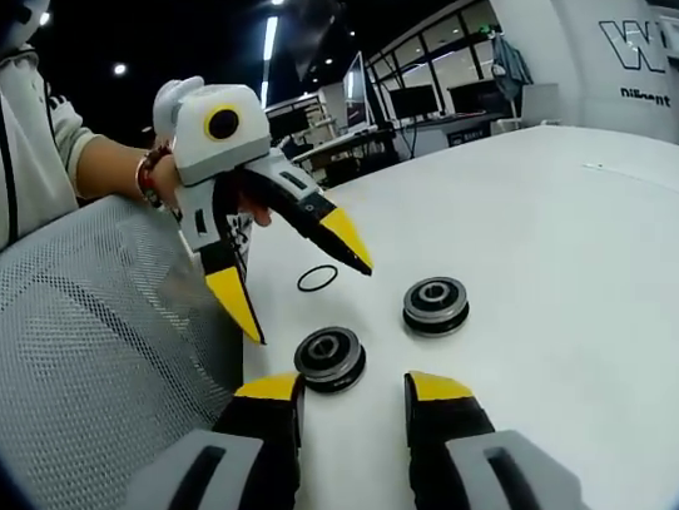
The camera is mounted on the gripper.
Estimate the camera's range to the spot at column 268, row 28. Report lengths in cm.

209.4

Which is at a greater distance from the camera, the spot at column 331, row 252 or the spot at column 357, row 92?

spot at column 357, row 92

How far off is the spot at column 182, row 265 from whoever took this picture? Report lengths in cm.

26.1

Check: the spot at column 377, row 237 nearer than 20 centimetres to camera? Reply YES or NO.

NO

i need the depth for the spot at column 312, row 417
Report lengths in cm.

12.8

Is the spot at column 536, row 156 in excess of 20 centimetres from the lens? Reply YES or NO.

YES

